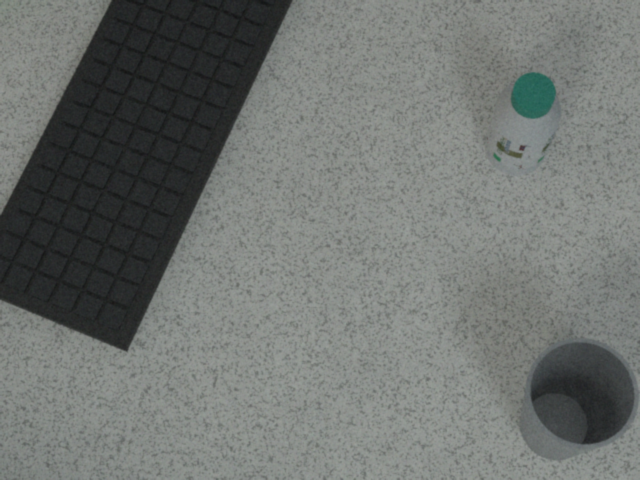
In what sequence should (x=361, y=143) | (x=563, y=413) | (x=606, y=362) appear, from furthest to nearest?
(x=361, y=143)
(x=563, y=413)
(x=606, y=362)

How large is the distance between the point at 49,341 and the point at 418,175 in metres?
0.303

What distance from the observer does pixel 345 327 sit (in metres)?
1.009

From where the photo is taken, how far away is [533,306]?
3.324 feet

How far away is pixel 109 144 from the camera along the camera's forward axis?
1.037 metres

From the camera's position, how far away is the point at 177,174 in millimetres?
1029

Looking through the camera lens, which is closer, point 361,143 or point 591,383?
point 591,383

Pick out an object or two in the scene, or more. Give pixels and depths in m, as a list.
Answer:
- bottle [523, 124]: 0.970 m
- keyboard [129, 159]: 1.034 m

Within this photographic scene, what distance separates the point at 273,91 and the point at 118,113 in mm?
121

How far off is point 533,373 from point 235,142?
0.310 meters

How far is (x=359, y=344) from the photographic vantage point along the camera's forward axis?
1.005m

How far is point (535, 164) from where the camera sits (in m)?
1.033

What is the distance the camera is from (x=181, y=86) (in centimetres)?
105.5

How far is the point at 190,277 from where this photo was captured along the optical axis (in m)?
1.022

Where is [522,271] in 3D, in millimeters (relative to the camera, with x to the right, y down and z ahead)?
(151, 23, 1022)

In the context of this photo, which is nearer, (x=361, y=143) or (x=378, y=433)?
(x=378, y=433)

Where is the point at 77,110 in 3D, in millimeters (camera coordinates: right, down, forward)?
(-185, -99, 1046)

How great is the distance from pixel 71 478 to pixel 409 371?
0.254m
